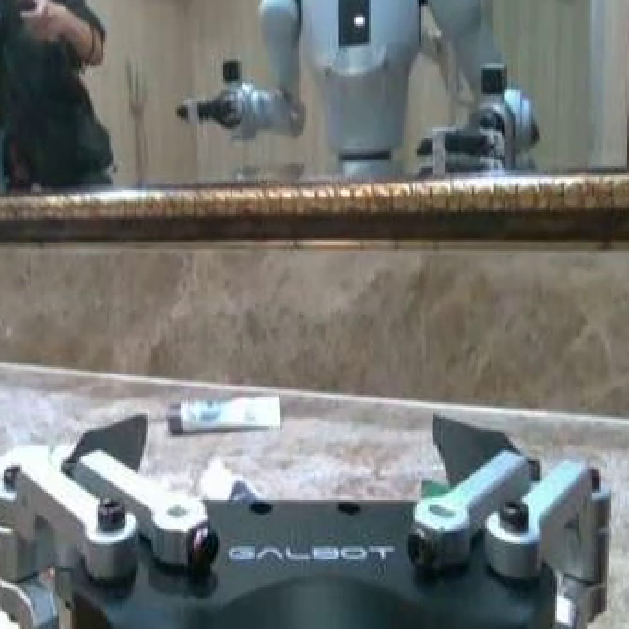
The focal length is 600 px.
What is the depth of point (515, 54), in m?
2.676
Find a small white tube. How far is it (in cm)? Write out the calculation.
Pixel: (248, 412)
Endpoints: (168, 418), (278, 411)
Span in pixels = sqrt((278 - 168)^2 + (418 - 411)^2) = 110 px
Actual span: about 11.4 cm
Distance from the camera = focal length * actual span / span in pixels = 600 * 11.4 / 110 = 62.2 cm
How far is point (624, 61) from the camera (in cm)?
177.6
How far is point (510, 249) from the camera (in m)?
0.580
